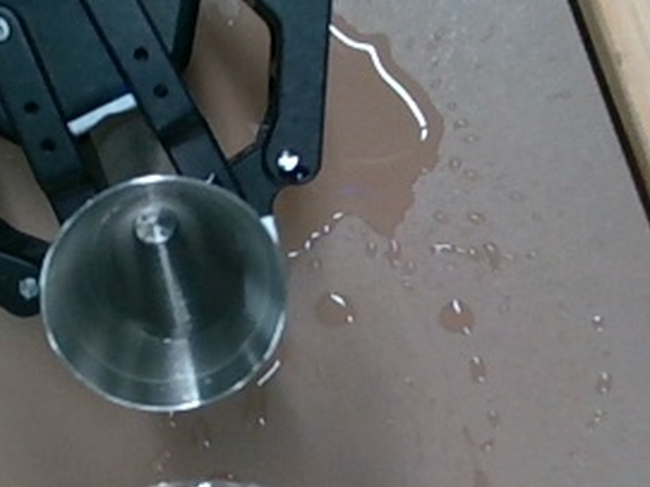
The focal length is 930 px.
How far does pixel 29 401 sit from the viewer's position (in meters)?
0.314

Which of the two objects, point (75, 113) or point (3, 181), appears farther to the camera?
point (3, 181)

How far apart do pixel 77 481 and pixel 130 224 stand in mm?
186

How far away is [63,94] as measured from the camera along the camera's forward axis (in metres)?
0.185

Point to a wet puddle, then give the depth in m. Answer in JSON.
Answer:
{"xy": [375, 154], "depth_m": 0.305}

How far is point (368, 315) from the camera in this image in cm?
30.8

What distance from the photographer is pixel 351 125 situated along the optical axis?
304 millimetres

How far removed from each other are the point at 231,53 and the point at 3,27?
5.05 inches

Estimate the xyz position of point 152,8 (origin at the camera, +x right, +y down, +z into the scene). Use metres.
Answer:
(-0.034, -0.045, 0.184)

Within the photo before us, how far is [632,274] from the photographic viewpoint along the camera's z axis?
304 millimetres

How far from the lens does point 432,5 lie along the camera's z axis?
0.301 metres

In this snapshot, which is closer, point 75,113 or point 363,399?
point 75,113

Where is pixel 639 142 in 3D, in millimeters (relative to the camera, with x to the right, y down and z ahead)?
(93, -29, 287)

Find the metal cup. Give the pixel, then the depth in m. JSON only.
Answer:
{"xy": [164, 293], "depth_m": 0.167}

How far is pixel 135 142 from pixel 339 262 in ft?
0.384

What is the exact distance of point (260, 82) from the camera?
304 millimetres

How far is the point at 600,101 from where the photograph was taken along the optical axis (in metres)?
0.301

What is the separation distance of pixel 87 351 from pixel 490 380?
174mm
